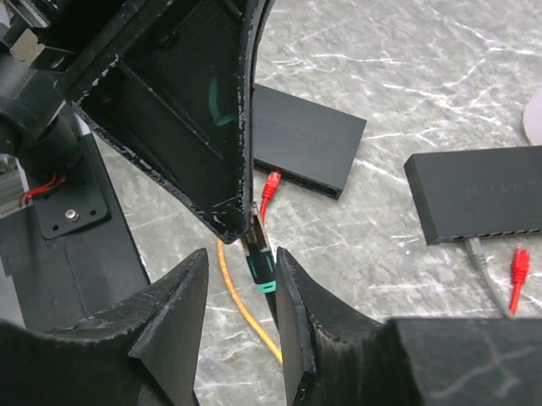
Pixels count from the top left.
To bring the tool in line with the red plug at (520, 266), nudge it right.
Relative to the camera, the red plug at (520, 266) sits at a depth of 370mm.
